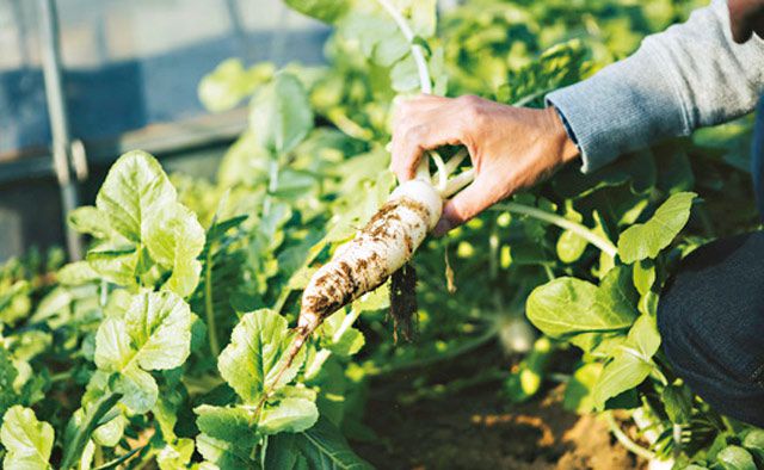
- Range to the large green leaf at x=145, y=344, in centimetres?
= 76.6
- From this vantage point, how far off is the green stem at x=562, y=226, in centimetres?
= 84.3
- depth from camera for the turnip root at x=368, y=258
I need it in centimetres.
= 77.8
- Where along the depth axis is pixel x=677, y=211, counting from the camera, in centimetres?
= 77.2
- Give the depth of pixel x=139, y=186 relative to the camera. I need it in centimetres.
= 84.2
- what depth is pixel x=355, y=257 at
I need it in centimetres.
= 77.7
